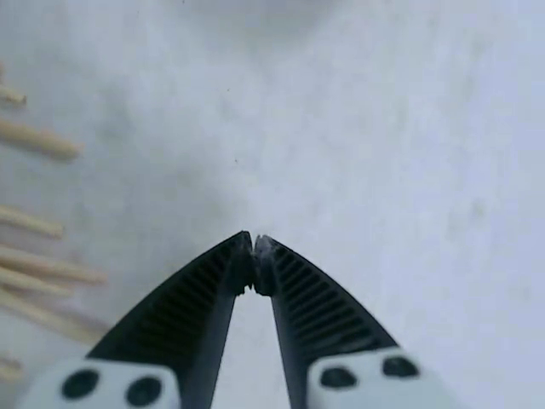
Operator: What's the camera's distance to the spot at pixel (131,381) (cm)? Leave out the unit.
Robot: 7.4
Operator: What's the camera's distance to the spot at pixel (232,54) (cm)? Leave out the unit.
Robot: 13.0
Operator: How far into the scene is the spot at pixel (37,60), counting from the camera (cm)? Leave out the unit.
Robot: 12.0
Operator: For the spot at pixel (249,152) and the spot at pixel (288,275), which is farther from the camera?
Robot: spot at pixel (249,152)
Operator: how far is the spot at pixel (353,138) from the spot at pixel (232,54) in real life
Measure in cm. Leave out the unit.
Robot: 5.2
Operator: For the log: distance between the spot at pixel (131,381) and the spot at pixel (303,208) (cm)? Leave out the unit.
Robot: 8.2
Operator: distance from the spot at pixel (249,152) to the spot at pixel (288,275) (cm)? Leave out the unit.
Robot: 4.6
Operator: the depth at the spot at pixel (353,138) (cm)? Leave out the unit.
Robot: 14.1
